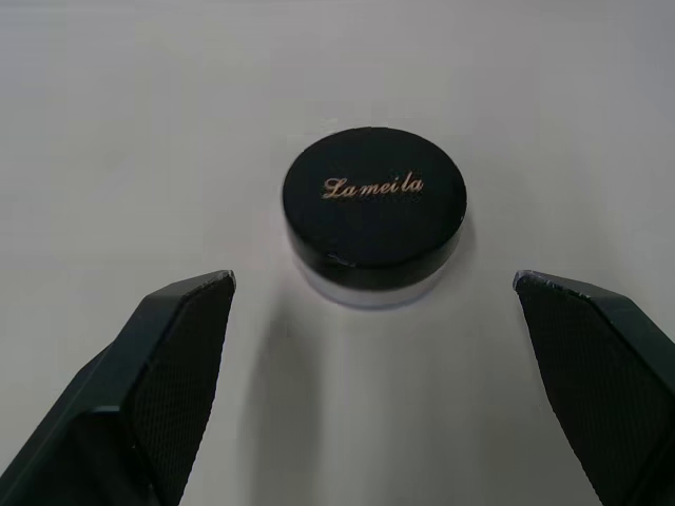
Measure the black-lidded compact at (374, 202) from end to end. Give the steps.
Real size ≈ 5.6 cm
Edge pixels: (362, 127), (392, 305)
Apparent size = √((392 - 362)² + (305 - 127)²) = 181 px
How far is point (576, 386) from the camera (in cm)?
7.5
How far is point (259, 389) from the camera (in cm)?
11.7
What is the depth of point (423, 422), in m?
0.109
